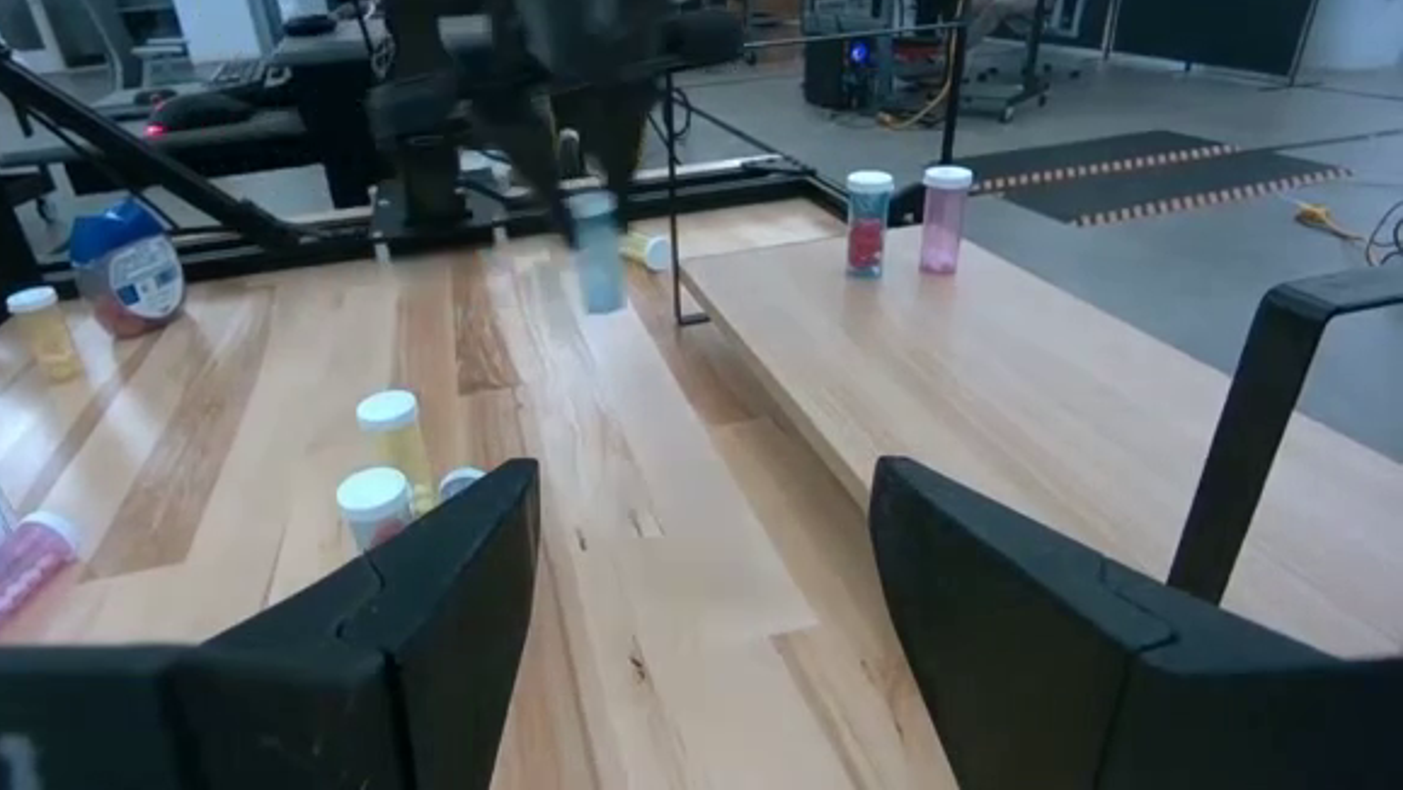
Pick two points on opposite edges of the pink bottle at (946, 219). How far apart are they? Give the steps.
Physical span ≈ 6.4 cm
Opposite edges: (945, 273), (948, 169)
Apparent span = sqrt((948 - 945)^2 + (273 - 169)^2) = 104 px
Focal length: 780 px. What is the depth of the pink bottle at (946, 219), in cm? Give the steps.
Distance = focal length * physical span / apparent span = 780 * 6.4 / 104 = 48.0 cm
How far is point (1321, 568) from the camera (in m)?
0.251
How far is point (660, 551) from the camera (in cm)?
34.7
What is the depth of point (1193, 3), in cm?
470.6
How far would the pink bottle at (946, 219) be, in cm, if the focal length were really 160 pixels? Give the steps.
Distance = focal length * physical span / apparent span = 160 * 6.4 / 104 = 9.8 cm
